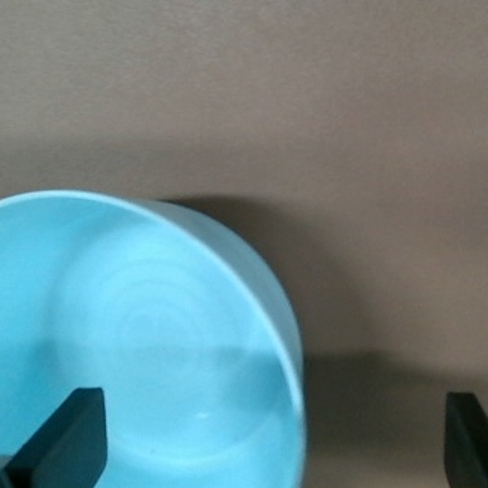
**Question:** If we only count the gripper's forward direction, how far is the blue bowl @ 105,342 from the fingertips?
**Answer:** Approx. 1.3 in.

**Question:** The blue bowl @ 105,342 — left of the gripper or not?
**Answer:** Yes

